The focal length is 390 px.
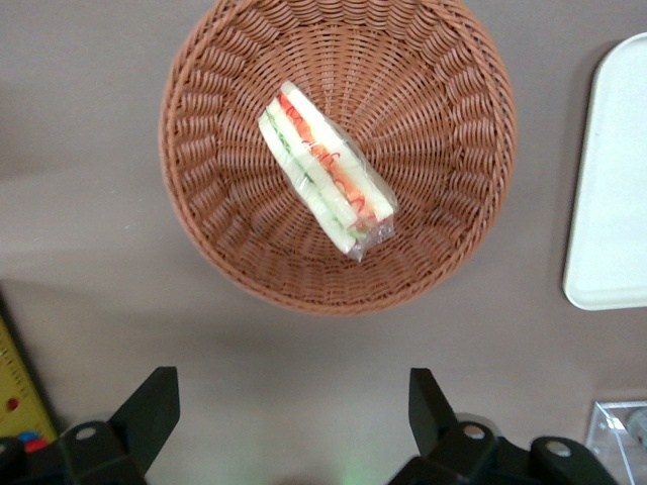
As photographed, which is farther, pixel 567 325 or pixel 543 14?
pixel 567 325

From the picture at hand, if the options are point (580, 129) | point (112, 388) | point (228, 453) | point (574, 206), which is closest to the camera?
point (580, 129)

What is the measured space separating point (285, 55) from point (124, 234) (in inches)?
9.73

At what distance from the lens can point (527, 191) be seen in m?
0.382

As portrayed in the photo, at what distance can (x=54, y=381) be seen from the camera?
495 millimetres

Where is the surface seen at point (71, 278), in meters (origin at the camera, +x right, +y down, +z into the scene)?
(-0.285, 0.034, 0.436)

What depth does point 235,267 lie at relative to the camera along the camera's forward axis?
36.9cm

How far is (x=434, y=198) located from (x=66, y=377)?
0.494m

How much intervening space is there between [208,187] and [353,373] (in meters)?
0.277

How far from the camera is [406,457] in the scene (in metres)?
0.531

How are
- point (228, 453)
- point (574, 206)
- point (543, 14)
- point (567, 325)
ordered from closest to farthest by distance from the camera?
point (543, 14) → point (574, 206) → point (567, 325) → point (228, 453)

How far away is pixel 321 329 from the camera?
0.454 meters

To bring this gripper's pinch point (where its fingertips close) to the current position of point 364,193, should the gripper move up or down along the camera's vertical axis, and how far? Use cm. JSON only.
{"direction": "up", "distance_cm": 9.0}

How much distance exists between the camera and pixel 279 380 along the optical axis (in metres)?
0.484

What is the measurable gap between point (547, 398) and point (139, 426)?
0.512 m

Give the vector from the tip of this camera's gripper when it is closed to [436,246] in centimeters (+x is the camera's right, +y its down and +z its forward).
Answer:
(11.6, -5.4, 20.6)

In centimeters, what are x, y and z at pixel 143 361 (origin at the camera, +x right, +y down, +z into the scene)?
(-22.5, 13.9, 47.9)

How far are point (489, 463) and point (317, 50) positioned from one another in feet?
1.064

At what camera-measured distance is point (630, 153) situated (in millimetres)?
365

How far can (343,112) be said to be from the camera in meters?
0.346

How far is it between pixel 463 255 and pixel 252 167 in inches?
8.23

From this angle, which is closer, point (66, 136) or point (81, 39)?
point (81, 39)

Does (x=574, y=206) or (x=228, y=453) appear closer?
(x=574, y=206)

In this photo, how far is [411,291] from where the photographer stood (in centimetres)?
37.1

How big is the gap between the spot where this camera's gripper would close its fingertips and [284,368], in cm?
33.0

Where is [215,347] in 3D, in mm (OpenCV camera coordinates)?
(-132, 119, 467)

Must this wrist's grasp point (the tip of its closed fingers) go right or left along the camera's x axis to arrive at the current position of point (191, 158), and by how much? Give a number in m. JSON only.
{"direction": "left", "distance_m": 0.105}
